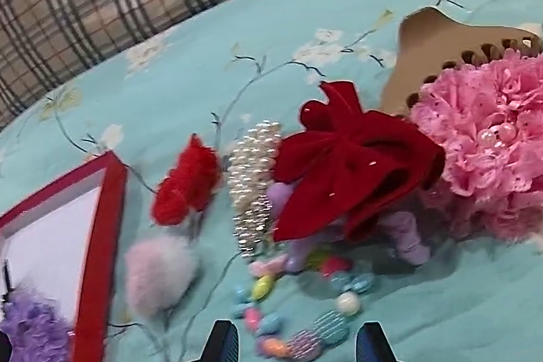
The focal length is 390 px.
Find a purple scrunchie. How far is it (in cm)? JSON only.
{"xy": [34, 342], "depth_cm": 21.2}
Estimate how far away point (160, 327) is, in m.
0.21
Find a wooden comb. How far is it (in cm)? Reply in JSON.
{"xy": [446, 54], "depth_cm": 18.2}
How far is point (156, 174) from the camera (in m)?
0.30
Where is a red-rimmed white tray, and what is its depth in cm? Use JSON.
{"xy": [109, 235], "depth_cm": 27.3}
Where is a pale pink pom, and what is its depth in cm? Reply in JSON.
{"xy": [159, 276], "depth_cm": 19.8}
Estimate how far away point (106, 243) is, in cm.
26.8
